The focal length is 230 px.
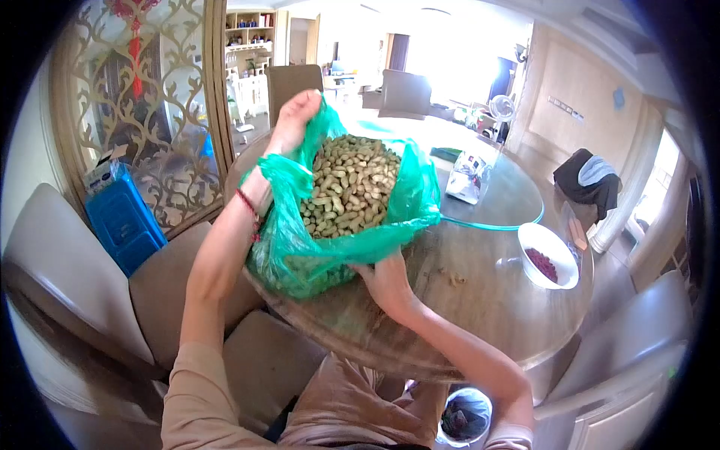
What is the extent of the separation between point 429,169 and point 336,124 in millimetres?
234

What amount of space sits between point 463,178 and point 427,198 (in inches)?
6.85

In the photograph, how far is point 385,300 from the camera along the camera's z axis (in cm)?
30.5

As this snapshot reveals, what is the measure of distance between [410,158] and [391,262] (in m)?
0.233

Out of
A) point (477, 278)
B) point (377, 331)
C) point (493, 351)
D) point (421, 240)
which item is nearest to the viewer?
point (493, 351)

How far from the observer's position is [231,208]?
269 mm

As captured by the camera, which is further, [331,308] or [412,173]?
[412,173]

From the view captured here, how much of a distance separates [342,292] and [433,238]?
24.2 centimetres

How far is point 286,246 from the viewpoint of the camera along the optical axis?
10.23 inches

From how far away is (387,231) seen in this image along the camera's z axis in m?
0.286

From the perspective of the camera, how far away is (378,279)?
31.9 cm

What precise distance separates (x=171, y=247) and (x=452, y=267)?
47.13 inches

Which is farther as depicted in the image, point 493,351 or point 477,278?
point 477,278

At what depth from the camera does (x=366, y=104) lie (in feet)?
8.754

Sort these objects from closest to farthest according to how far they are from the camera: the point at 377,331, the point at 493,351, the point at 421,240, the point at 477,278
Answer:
the point at 493,351
the point at 377,331
the point at 477,278
the point at 421,240

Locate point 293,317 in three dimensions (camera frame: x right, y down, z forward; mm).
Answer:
(-99, 145, 358)

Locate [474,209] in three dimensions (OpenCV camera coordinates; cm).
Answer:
(32.0, -5.6, 54.9)

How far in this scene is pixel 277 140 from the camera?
10.57 inches

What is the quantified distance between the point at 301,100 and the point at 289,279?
0.809 feet

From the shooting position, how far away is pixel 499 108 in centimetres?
178.2

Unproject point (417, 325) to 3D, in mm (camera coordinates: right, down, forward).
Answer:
(86, 128, 284)

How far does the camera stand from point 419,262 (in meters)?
0.437
